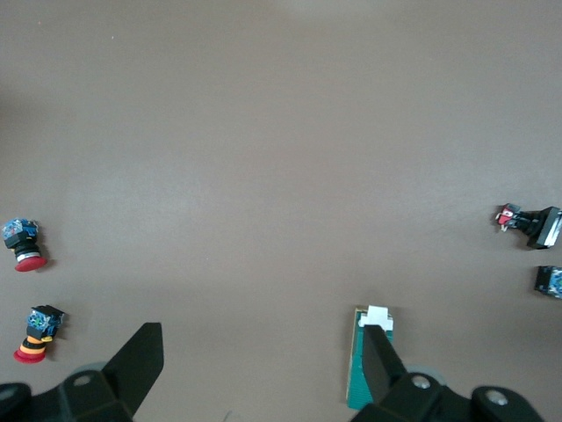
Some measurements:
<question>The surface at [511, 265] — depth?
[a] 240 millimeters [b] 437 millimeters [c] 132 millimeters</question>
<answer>b</answer>
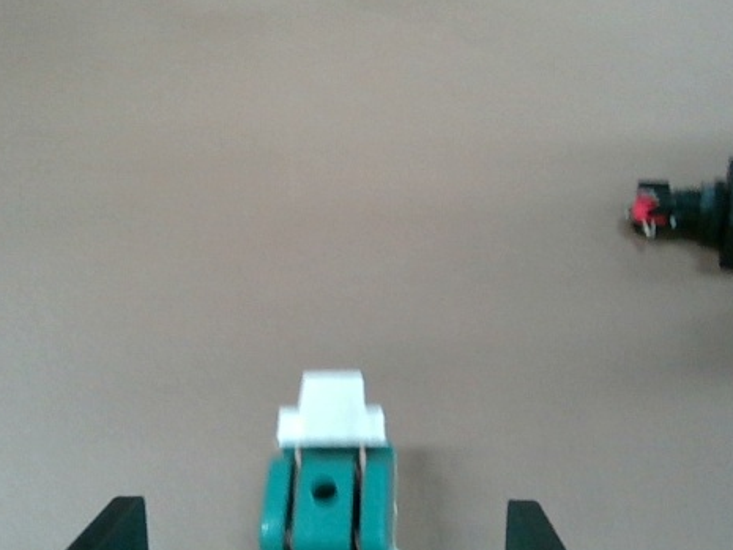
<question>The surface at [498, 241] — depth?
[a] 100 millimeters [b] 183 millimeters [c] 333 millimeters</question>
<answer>c</answer>
